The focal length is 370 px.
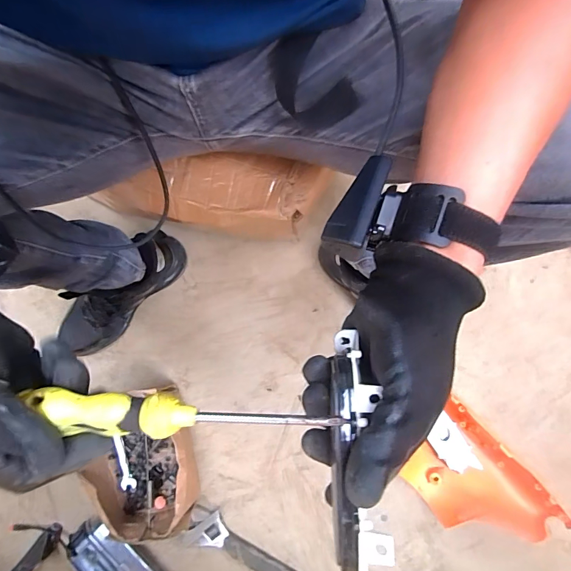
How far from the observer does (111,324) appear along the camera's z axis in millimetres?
626

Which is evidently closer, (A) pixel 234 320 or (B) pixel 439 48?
(B) pixel 439 48

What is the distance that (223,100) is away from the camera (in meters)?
0.356

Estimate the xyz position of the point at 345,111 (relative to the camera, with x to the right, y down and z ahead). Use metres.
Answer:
(0.054, -0.156, 0.343)

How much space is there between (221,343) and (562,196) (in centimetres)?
53.4

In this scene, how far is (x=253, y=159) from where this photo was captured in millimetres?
522

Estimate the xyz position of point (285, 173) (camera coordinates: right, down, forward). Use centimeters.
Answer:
(0.0, -15.3, 51.5)

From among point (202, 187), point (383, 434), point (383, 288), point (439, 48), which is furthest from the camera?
point (202, 187)

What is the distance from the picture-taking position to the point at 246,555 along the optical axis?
1.952 feet

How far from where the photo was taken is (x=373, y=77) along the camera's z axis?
0.334 m

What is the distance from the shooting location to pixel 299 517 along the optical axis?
0.620 m

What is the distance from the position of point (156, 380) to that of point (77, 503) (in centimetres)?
24.8

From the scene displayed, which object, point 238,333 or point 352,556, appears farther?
point 238,333

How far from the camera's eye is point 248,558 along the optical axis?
593 millimetres

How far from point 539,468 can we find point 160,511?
0.657 meters

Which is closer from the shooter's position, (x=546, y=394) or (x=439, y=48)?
(x=439, y=48)

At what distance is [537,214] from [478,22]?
151mm

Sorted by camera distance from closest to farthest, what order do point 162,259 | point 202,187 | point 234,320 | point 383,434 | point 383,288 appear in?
point 383,434 → point 383,288 → point 202,187 → point 162,259 → point 234,320

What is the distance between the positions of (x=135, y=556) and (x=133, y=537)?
6.8 centimetres

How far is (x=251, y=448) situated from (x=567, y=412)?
0.566 m

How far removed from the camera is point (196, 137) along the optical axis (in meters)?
0.400

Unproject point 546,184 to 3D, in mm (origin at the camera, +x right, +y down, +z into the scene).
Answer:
(190, -74, 279)

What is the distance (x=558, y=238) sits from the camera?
1.066ft
